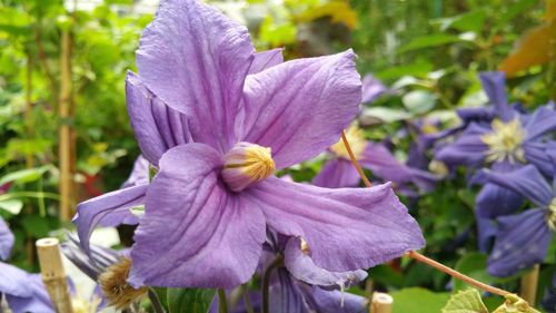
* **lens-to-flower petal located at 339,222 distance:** 25.2cm.
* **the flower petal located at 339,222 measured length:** 5.0cm.
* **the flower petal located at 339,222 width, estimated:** 2.2cm.
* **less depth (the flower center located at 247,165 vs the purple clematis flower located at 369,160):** The flower center.
